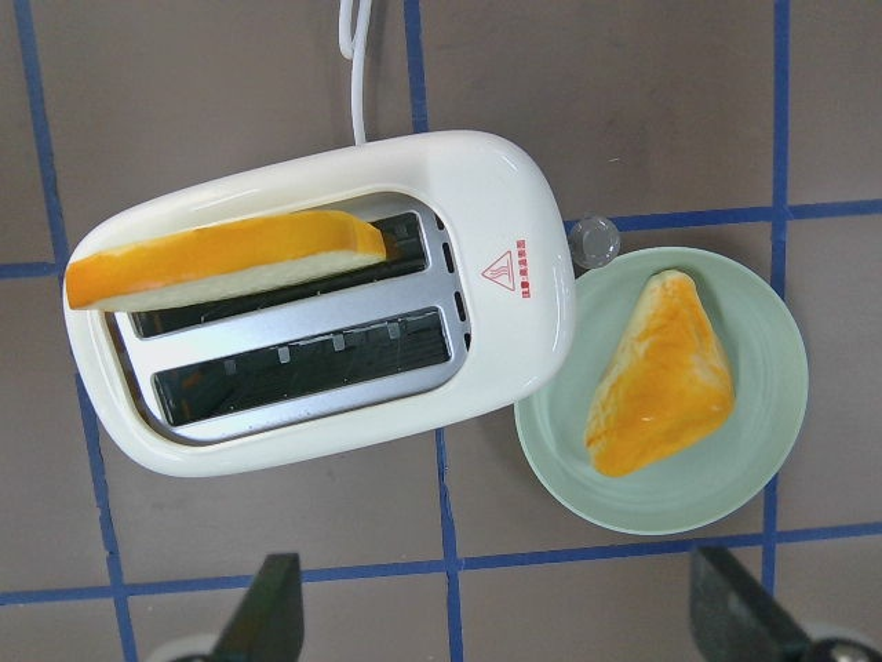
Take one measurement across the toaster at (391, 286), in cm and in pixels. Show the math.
True size ≈ 21.8 cm
Edges: (77, 365), (565, 243)
Apparent size = √((565 − 77)² + (365 − 243)²) = 503 px
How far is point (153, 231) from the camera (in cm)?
26.8
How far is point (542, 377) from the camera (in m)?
0.286
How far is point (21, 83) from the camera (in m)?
0.407
